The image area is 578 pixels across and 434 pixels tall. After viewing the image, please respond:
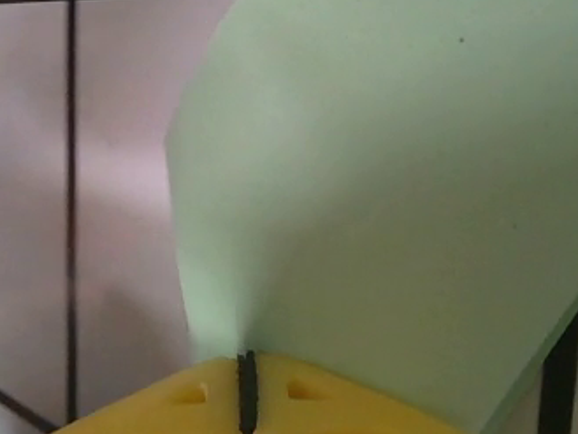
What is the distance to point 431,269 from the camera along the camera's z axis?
7.6 cm

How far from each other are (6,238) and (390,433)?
12.1cm

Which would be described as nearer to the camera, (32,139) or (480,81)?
(480,81)

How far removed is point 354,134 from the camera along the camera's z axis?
0.078m

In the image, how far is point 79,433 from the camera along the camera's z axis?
2.85 inches

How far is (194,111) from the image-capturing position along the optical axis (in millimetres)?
93

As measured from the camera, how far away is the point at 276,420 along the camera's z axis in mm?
75

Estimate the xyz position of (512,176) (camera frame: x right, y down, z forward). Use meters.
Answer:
(0.022, -0.004, 0.071)

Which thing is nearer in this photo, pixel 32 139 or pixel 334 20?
pixel 334 20

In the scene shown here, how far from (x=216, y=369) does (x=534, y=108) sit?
0.048m

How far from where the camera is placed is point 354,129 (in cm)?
7.8

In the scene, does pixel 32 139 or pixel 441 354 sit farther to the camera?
pixel 32 139

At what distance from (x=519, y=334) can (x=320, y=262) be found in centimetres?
2.3

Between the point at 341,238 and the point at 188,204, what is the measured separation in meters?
0.025

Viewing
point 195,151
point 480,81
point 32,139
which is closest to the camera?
point 480,81

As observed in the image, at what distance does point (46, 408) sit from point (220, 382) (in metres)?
0.097

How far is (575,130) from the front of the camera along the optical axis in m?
0.068

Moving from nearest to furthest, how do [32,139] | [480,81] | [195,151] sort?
[480,81]
[195,151]
[32,139]

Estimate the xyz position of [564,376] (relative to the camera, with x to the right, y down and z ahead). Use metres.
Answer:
(0.033, 0.019, 0.090)

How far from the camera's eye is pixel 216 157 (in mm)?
90

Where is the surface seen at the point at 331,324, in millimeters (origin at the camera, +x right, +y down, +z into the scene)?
(5, 12, 84)

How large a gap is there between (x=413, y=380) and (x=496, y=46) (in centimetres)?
3.8

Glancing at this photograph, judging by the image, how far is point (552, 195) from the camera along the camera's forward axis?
0.230 feet
